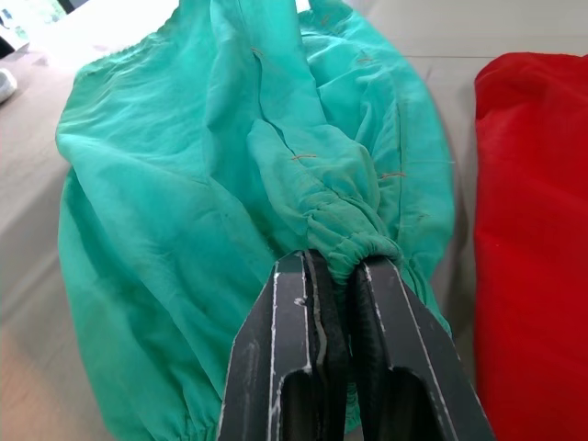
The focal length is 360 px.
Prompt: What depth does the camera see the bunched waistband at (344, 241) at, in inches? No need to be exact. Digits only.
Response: 3

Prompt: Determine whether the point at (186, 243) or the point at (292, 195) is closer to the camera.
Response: point at (292, 195)

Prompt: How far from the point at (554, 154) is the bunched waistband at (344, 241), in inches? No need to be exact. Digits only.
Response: 5

